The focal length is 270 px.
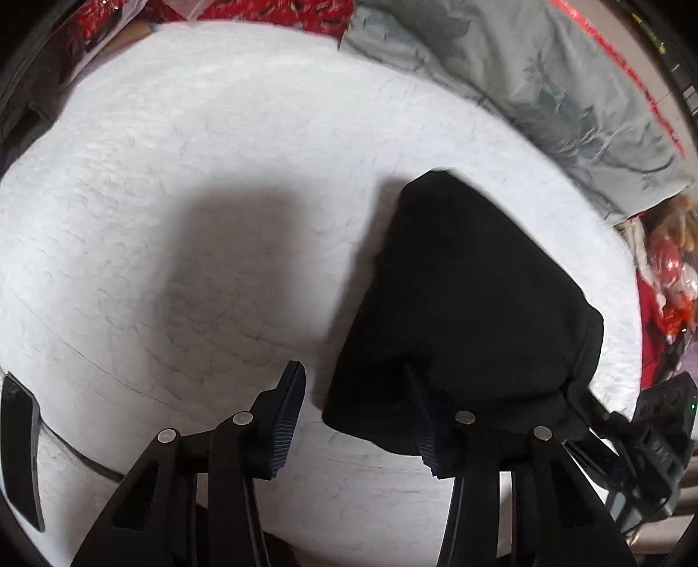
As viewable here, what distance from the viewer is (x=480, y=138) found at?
253 millimetres

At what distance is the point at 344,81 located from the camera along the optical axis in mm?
222

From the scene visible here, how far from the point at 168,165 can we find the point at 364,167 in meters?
0.152

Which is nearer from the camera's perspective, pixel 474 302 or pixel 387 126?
pixel 474 302

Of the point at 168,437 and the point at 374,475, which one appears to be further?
the point at 374,475

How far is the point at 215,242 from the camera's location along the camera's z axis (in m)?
0.146

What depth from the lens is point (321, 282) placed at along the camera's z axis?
159mm

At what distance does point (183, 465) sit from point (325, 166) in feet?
0.639

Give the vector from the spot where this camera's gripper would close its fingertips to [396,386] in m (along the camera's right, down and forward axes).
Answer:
(0.022, 0.011, 0.001)

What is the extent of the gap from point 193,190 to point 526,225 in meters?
0.299

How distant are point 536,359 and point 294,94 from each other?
0.971 ft

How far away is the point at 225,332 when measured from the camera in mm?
137

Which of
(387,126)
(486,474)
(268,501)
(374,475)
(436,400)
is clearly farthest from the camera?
(387,126)

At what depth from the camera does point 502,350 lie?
0.142 metres

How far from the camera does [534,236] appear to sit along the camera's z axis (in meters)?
0.233

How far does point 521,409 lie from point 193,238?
0.233m

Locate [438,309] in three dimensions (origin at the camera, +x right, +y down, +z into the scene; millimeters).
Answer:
(46, 6, 142)

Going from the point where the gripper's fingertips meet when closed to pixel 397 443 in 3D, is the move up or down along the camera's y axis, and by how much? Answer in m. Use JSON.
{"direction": "down", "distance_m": 0.051}

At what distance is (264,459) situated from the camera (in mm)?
69

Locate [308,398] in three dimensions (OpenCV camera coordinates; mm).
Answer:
(-25, 57, 143)

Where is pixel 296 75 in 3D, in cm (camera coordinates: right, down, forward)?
(-5.9, -23.4, 20.9)

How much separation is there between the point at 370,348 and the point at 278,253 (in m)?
0.077

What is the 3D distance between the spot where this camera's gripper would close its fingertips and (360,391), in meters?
0.015

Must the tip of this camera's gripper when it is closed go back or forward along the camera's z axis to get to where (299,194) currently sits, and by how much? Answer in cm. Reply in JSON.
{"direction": "forward", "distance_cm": 3.9}

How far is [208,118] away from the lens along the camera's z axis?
0.552 ft

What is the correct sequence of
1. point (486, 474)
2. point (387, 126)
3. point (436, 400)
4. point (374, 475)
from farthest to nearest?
point (387, 126) → point (374, 475) → point (436, 400) → point (486, 474)
